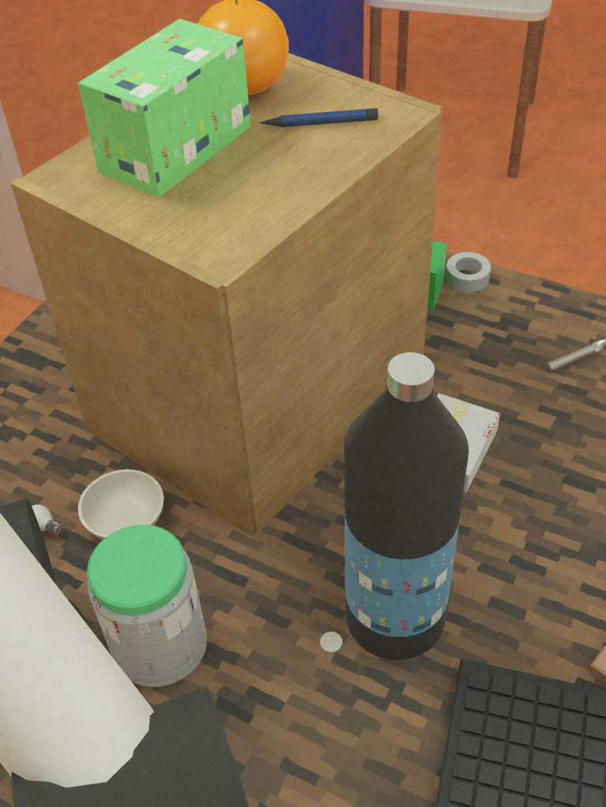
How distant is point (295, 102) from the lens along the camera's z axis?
85.8 centimetres

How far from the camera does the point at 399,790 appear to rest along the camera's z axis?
0.749m

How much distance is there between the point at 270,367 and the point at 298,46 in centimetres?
163.8

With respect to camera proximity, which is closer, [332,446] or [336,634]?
[336,634]

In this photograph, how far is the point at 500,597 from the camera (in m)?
0.861

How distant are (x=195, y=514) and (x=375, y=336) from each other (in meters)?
0.246

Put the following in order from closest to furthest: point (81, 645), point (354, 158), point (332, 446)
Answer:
point (81, 645) → point (354, 158) → point (332, 446)

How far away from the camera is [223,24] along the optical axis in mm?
810

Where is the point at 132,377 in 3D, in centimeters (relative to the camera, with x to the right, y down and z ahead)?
(-15.4, -2.4, 86.6)

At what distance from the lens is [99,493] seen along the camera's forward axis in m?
0.940

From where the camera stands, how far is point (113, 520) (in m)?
0.930

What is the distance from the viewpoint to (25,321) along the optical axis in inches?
44.69

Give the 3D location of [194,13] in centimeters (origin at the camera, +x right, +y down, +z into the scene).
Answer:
(-37.0, -133.3, 328.3)

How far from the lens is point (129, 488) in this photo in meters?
0.949

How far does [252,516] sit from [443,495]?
0.917 feet

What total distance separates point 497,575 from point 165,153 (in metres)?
0.470

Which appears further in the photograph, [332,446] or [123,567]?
[332,446]

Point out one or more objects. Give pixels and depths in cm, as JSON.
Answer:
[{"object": "box", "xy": [166, 105], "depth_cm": 72.9}]
